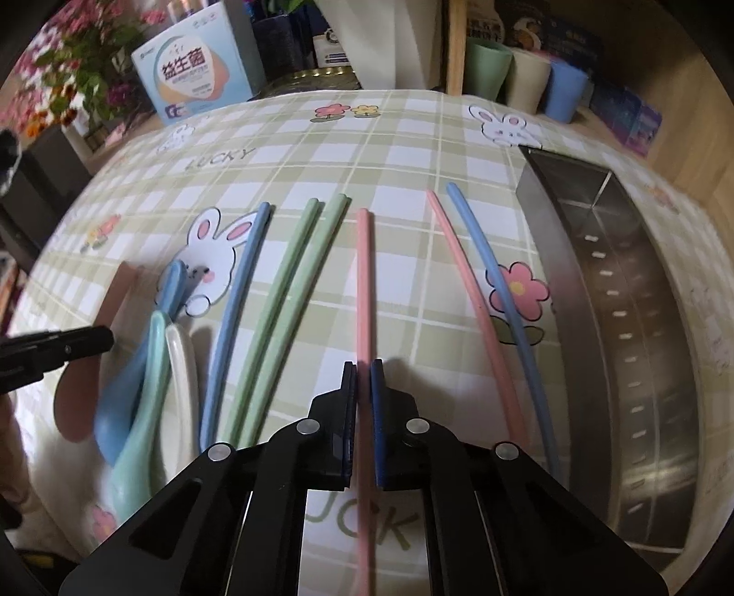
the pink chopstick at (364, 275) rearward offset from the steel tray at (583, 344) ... 54 millimetres.
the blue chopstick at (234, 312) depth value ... 151 millimetres.
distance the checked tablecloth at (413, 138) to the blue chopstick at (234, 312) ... 212 millimetres.
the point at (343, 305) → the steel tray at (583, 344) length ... 122 millimetres.
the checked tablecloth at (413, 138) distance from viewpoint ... 226 millimetres.
